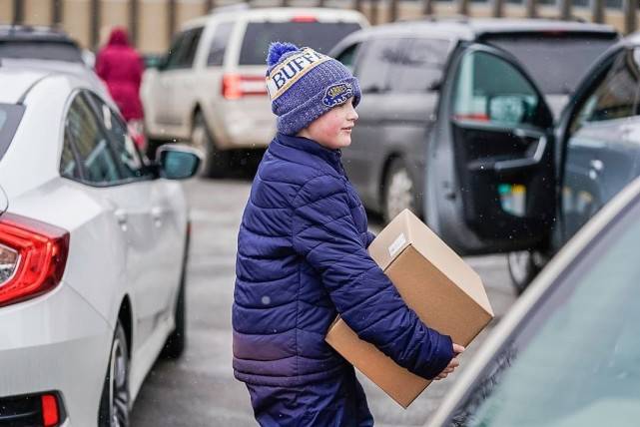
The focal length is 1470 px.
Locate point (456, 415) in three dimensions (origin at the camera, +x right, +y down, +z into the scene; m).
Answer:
(0.25, 0.37, 2.66)

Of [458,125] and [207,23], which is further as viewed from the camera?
[207,23]

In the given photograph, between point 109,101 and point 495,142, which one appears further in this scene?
point 495,142

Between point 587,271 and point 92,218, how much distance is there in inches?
97.3

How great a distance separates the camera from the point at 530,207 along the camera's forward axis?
831 centimetres

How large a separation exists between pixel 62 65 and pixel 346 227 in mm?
6332

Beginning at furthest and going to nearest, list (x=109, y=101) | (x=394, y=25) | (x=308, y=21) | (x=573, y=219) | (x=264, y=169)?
(x=308, y=21) > (x=394, y=25) > (x=573, y=219) > (x=109, y=101) > (x=264, y=169)

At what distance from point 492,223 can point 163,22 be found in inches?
1494

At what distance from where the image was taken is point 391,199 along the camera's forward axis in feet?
37.8

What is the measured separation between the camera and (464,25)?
10.3 metres

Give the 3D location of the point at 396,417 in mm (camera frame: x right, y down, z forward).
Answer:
(328, 872, 6277)

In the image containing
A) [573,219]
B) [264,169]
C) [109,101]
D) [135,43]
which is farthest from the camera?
[135,43]

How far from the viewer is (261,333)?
145 inches

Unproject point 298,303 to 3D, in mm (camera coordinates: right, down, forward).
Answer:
(-55, 225, 3654)

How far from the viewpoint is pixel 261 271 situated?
3674 millimetres

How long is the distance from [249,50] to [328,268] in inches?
545

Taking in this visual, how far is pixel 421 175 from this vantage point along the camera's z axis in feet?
34.9

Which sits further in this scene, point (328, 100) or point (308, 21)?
point (308, 21)

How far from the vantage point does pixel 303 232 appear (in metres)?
3.61

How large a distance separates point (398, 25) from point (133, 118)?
16.8 feet

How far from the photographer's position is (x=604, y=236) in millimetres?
2738

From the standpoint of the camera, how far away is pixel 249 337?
3.70 m

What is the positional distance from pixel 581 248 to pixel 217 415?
148 inches
